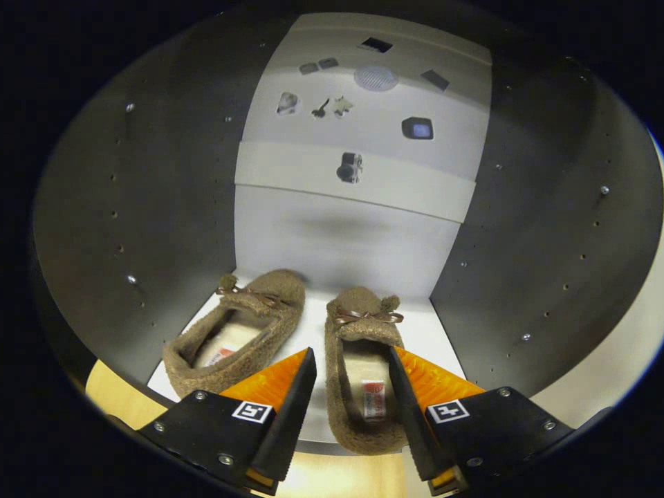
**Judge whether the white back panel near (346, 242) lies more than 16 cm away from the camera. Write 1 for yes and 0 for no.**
1

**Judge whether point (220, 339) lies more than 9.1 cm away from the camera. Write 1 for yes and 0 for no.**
1

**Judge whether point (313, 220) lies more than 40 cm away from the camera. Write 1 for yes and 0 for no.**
0

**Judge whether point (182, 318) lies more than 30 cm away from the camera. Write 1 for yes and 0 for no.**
0

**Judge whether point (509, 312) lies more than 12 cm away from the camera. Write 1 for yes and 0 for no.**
1

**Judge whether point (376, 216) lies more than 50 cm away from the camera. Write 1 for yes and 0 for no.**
0

